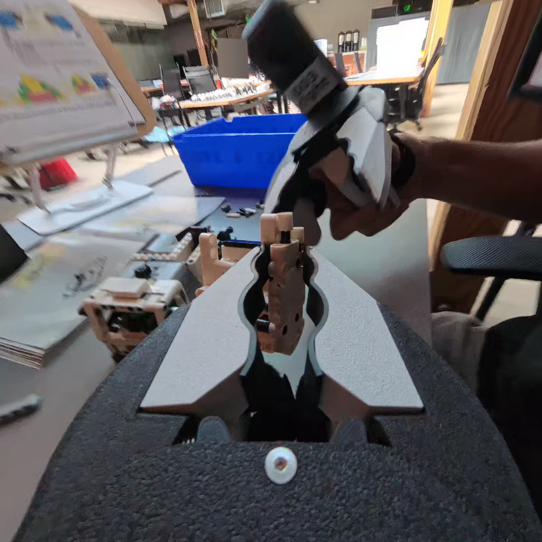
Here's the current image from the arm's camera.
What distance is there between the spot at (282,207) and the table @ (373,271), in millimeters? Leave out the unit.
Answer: 149
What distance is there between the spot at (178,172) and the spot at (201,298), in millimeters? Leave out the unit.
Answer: 707
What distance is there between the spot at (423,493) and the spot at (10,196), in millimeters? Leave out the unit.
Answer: 4332
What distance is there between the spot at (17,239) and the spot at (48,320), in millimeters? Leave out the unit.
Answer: 304
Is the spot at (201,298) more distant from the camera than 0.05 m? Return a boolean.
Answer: true
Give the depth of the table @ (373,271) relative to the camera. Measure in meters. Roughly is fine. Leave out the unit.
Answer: 0.30
